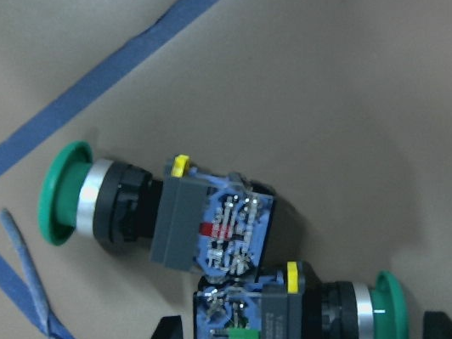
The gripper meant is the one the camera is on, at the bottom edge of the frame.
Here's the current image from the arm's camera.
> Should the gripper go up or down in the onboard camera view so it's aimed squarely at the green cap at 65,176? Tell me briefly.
Up.
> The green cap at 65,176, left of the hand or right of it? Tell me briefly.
Confirmed: left.
